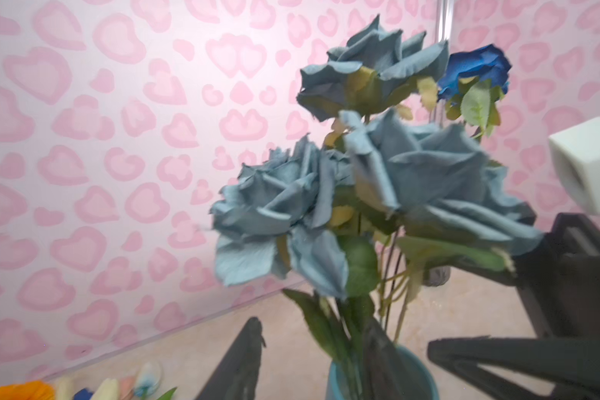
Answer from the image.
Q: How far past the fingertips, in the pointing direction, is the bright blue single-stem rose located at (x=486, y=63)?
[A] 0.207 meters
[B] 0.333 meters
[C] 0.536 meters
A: A
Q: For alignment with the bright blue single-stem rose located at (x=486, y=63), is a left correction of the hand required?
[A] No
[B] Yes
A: A
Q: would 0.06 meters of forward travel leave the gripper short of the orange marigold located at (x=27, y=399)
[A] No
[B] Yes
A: B
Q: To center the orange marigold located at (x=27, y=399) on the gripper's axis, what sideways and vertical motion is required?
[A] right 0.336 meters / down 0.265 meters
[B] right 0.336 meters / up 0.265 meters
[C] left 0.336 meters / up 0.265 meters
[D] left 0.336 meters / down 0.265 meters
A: D
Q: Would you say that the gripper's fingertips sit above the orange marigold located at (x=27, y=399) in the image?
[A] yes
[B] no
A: A
